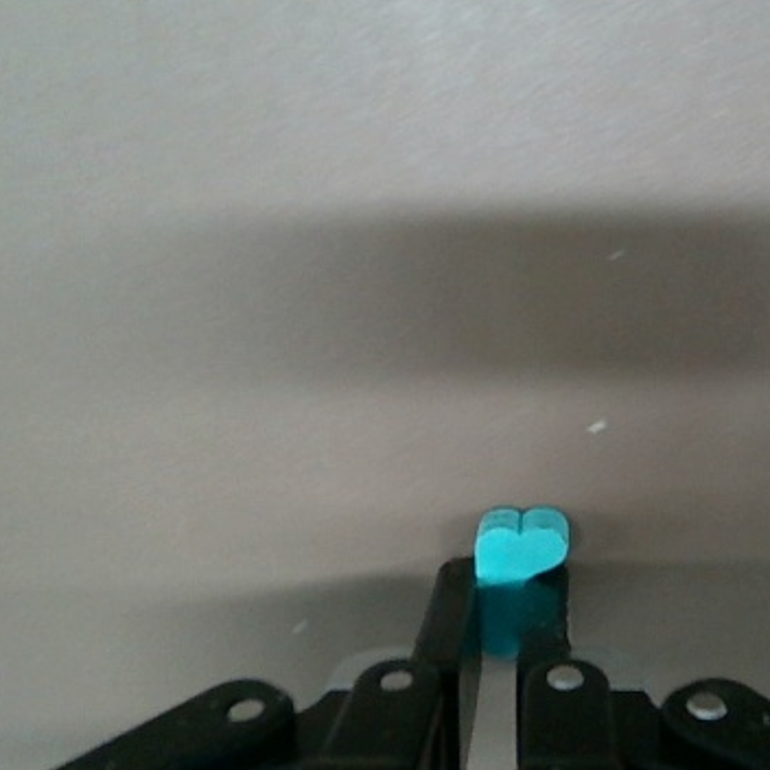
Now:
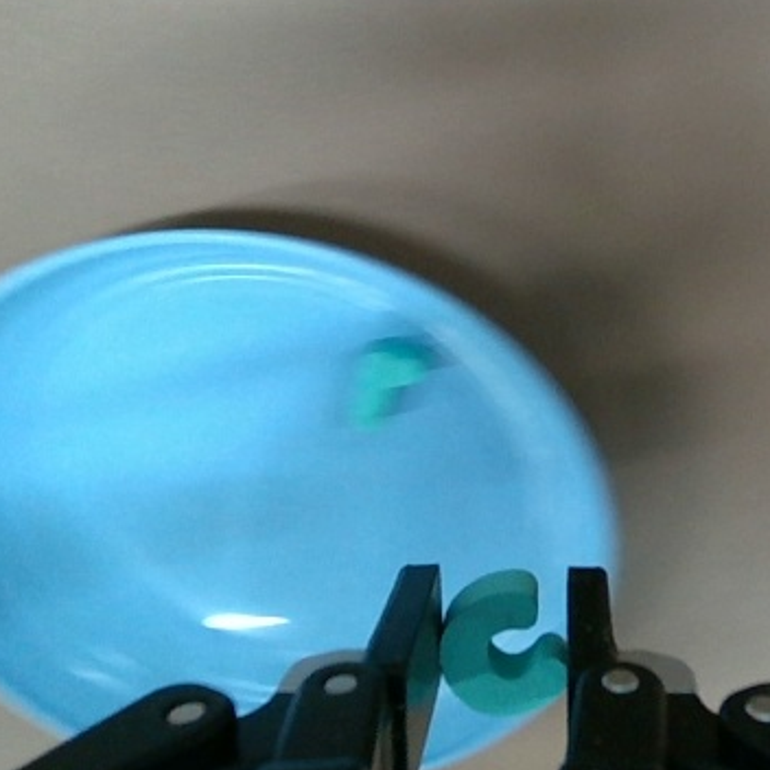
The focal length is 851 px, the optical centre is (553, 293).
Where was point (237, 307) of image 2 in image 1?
out of view
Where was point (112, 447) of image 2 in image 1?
out of view
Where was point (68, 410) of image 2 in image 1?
out of view
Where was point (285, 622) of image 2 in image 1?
out of view
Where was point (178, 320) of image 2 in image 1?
out of view
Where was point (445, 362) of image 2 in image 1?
out of view
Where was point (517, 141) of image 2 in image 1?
out of view
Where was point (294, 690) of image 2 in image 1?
on the gripper
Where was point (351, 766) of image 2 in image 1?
on the gripper
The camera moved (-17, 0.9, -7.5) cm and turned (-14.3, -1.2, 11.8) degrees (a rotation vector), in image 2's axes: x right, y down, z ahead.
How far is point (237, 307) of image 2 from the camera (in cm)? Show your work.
Same point in image 1: out of view, so can't triangulate
Estimated depth ≈ 22.3 cm
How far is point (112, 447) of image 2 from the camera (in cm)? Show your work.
Same point in image 1: out of view, so can't triangulate
Estimated depth ≈ 24.2 cm
